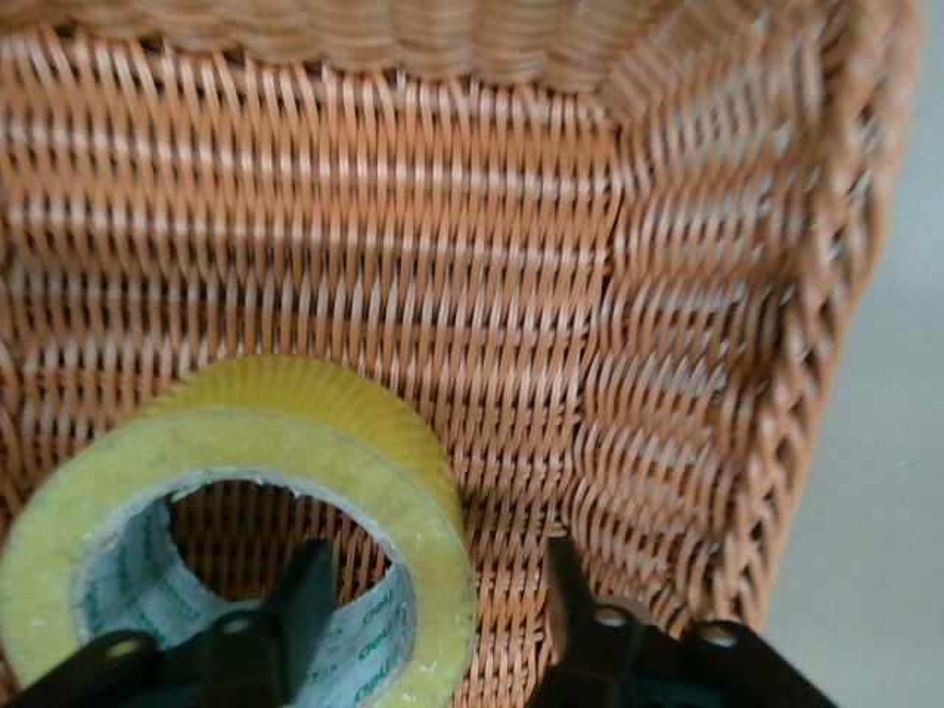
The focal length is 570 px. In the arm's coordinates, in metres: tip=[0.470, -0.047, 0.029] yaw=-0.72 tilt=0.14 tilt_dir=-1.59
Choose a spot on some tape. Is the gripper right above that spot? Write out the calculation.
Tape: at (93, 567)
Where the gripper would land: (438, 564)
Error right in the picture ≈ -0.084 m
Error up in the picture ≈ 0.015 m
Picture right, in the arm's axes = (cos(yaw), sin(yaw)) = (cos(-0.72), sin(-0.72)) = (0.752, -0.659)
Picture up, in the arm's axes = (-sin(yaw), cos(yaw)) = (0.659, 0.752)
Move = error right × picture right + error up × picture up = -0.084 × (0.752, -0.659) + 0.015 × (0.659, 0.752) = (-0.053, 0.067) m
New position = tip + move = (0.470, -0.047) + (-0.053, 0.067) = (0.417, 0.020) m
Length of the move = √((-0.053)² + 0.067²) = 0.085 m
Lined up (within 0.02 m)? 0.085 ≥ 0.02, so no
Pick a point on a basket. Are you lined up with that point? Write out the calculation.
Basket: at (584, 221)
Where the gripper would land: (438, 564)
Error right in the picture ≈ 0.047 m
Error up in the picture ≈ 0.096 m
Picture right, in the arm's axes = (cos(yaw), sin(yaw)) = (cos(-0.72), sin(-0.72)) = (0.752, -0.659)
Picture up, in the arm's axes = (-sin(yaw), cos(yaw)) = (0.659, 0.752)
Move = error right × picture right + error up × picture up = 0.047 × (0.752, -0.659) + 0.096 × (0.659, 0.752) = (0.099, 0.041) m
New position = tip + move = (0.470, -0.047) + (0.099, 0.041) = (0.569, -0.006) m
Length of the move = √(0.099² + 0.041²) = 0.107 m
Lined up (within 0.02 m)? 0.107 ≥ 0.02, so no
